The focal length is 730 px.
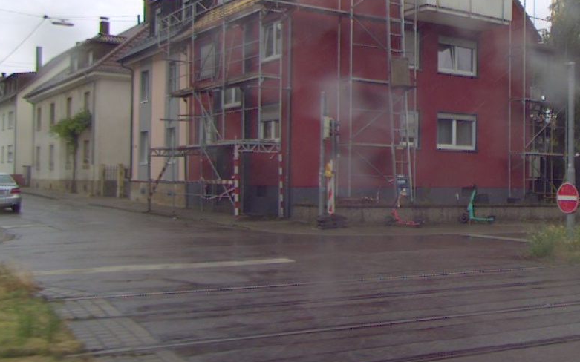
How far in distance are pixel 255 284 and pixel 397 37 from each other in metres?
9.48

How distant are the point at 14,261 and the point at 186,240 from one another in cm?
516

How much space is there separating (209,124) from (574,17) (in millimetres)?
14076

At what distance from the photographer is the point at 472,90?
88.8 ft

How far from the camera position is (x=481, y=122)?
2723 cm

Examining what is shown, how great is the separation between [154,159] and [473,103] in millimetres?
14799

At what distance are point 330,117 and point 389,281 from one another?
1151 centimetres

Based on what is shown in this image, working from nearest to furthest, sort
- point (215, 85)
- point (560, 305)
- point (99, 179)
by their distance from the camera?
point (560, 305), point (215, 85), point (99, 179)

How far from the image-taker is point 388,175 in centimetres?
2499

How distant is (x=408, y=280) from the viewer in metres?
9.79

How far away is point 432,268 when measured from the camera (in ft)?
35.7

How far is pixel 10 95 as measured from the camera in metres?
64.1

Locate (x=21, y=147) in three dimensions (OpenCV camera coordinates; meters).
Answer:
(-22.00, -2.67, 64.17)

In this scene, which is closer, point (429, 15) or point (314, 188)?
point (314, 188)

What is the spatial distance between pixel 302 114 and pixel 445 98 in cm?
605

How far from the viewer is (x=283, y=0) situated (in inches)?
888

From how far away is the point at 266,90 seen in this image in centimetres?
2462

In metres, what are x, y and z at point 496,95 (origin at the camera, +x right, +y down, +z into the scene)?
(8.02, -3.20, 27.56)

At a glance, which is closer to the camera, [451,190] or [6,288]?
[6,288]

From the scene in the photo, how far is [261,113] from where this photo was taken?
25.4 metres

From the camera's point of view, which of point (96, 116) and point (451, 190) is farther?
point (96, 116)

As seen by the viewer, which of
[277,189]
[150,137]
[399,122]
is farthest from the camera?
[150,137]

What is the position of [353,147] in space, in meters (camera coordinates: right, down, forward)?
(2.13, -1.06, 24.35)
